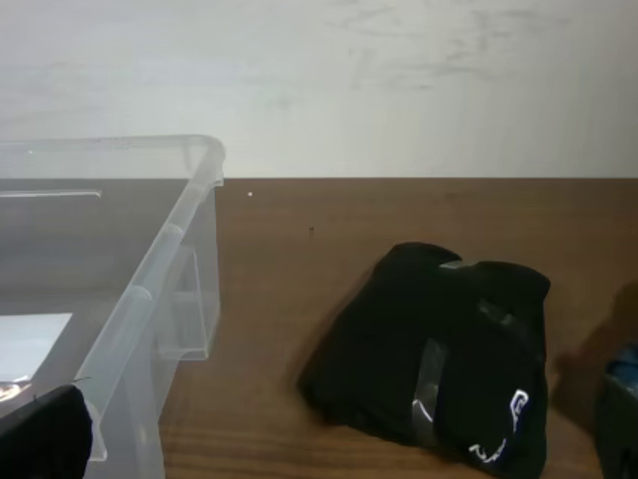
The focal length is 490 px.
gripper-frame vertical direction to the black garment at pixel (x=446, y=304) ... Down.
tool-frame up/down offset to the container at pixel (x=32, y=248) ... Down: 4.0 inches.
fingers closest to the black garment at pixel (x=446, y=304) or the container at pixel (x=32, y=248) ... The black garment.
